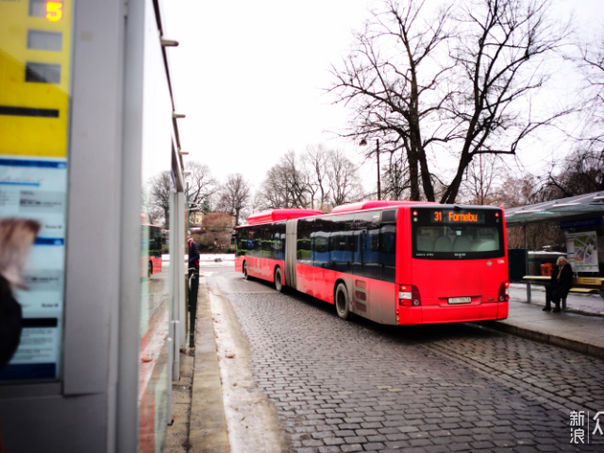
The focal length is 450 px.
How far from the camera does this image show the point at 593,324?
9.53 meters

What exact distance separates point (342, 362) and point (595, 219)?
36.4ft

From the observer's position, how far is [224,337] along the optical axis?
29.7 ft

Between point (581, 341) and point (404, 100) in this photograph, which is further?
point (404, 100)

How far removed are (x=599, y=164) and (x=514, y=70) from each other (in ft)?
19.8

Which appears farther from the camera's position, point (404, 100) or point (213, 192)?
point (213, 192)

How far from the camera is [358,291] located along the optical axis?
35.1 ft

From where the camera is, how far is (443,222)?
898 cm

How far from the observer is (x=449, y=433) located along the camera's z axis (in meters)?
4.32

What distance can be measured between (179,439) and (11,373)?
9.03ft

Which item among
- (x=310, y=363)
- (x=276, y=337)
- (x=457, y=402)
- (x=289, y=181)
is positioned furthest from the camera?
(x=289, y=181)

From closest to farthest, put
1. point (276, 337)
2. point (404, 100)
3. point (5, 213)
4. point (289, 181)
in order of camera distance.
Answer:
point (5, 213)
point (276, 337)
point (404, 100)
point (289, 181)

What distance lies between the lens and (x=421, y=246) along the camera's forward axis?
8801 mm

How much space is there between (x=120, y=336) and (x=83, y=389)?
239mm

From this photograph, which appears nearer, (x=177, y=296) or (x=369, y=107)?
(x=177, y=296)

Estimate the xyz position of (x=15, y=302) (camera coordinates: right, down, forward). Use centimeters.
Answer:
(-93, 25, 148)

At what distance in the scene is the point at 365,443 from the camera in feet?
13.5

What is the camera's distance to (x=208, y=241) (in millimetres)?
63299

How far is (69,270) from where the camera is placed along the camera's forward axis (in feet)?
5.77

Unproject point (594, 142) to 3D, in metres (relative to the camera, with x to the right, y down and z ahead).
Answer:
(12.50, -3.61, 18.78)

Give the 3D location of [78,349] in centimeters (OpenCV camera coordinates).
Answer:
(-87, 48, 177)

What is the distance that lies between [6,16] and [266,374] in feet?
18.5

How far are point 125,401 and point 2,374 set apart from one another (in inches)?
18.6
